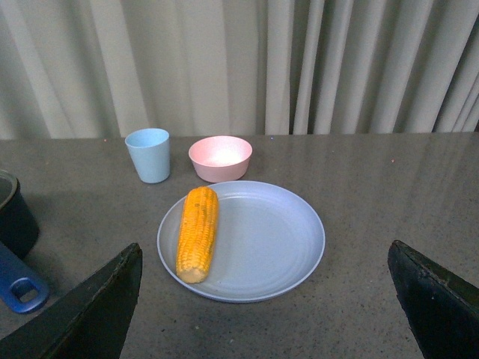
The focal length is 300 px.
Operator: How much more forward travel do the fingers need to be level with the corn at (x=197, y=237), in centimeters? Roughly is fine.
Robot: 21 cm from the fingertips.
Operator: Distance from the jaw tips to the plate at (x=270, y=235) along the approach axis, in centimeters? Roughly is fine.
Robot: That'd be 26 cm.
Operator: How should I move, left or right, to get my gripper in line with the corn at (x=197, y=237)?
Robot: It's left for the corn at (x=197, y=237).
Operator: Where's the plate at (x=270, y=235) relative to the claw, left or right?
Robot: Should be right.
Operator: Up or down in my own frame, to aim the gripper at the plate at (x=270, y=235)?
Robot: You'd move down.
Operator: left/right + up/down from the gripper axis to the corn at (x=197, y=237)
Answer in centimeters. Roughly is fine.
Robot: It's 6 cm to the left and 17 cm down.
